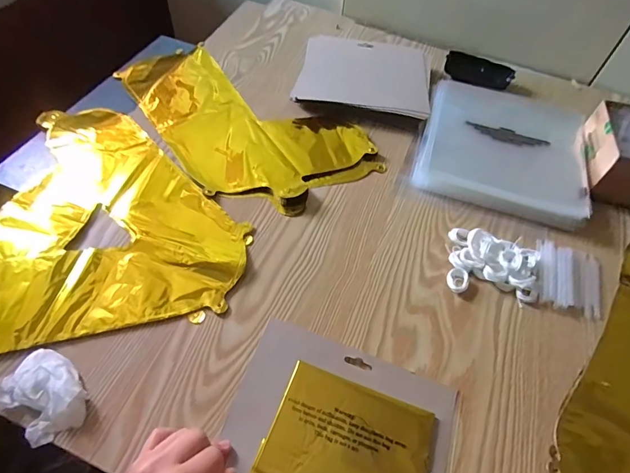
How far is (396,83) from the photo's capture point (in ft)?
2.16

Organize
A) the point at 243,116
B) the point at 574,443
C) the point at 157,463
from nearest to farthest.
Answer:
1. the point at 157,463
2. the point at 574,443
3. the point at 243,116

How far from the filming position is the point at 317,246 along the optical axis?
1.575 feet

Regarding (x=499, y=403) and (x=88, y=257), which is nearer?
(x=499, y=403)

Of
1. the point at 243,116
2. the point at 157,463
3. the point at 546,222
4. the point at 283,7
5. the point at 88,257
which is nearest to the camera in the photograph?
the point at 157,463

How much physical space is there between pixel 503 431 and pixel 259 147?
0.44 m

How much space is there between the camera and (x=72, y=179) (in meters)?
0.51

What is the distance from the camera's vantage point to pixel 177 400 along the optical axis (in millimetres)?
361

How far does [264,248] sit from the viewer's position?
0.47m

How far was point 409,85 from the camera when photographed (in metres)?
0.65

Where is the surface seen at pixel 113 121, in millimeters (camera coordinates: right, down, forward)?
(-292, -165, 578)

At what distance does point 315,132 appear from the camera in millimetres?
597

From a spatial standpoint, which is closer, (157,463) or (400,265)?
(157,463)

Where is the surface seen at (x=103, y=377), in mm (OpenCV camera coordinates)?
(-199, 133, 367)

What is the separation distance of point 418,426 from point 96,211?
1.402 feet

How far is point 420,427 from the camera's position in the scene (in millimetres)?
358

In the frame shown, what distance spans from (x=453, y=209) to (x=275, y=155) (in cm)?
24.7

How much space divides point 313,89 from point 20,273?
1.556 feet

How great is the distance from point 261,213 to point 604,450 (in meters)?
0.42

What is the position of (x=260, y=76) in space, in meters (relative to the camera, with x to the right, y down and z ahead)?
(-0.091, -0.266, 0.677)

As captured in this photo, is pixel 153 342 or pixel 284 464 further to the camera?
pixel 153 342

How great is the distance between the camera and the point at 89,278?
0.42 m

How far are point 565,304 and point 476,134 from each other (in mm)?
263
